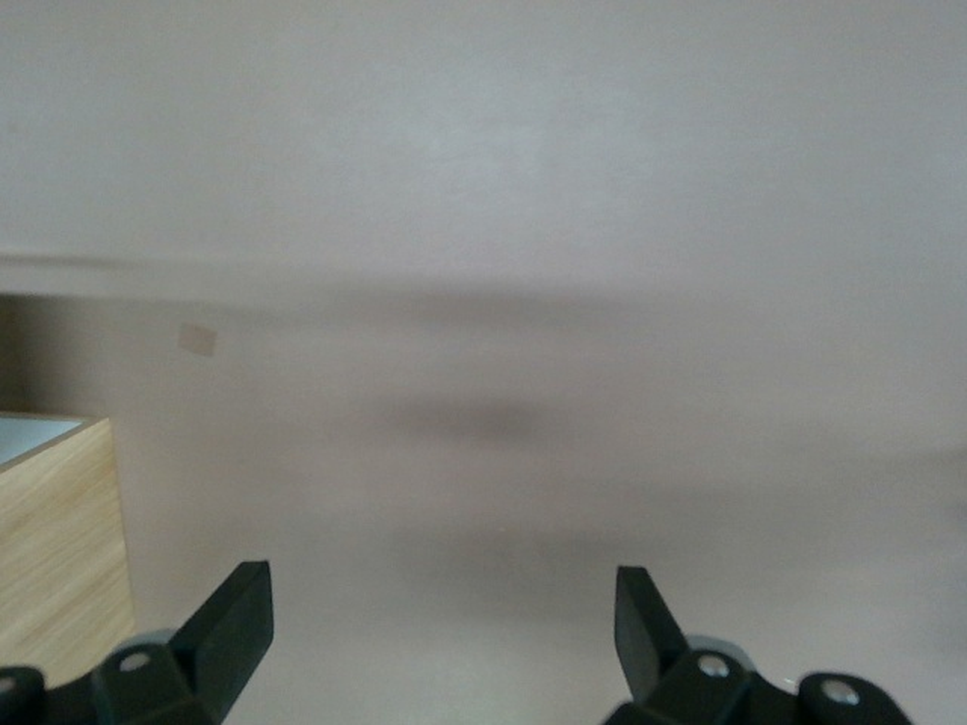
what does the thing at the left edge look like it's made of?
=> Light wood or wood-look board
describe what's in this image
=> Two black gripper fingers with silver screws reach in from the bottom over a plain, pale greyish surface with soft shadows, with part of a light wood-grain, box-like object at the left and a small tan square patch above it.
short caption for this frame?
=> Open gripper over a bare pale surface
sideways offset the box at (53, 544) vs gripper
Use m.
=> 0.309 metres left.
